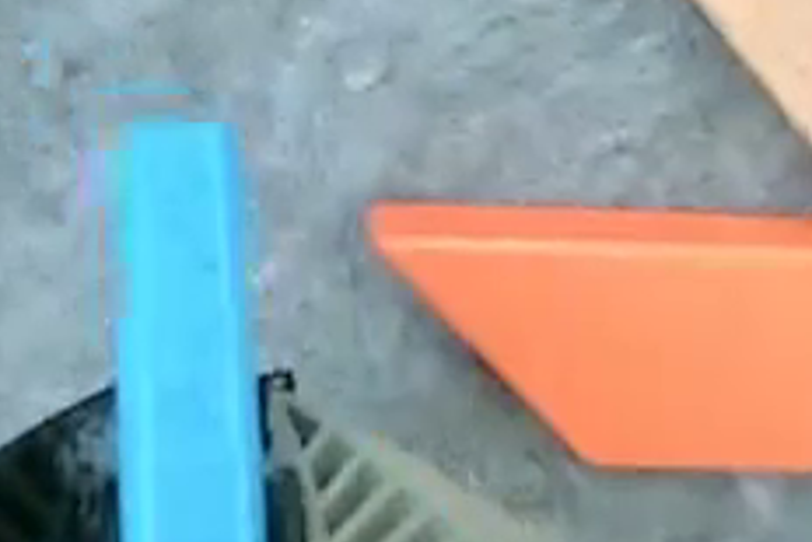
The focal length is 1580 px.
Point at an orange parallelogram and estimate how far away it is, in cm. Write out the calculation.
Position in the image: (670, 337)
Endpoints: (711, 466), (720, 214)
Span in the image = √((720 − 711)² + (466 − 214)²) = 252 px
Physical span ≈ 2.6 cm
Distance = focal length × physical span ÷ span in the image = 1580 × 2.6 ÷ 252 = 16.3 cm
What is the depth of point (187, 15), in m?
0.146
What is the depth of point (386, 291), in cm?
16.0
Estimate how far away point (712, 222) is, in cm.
15.1
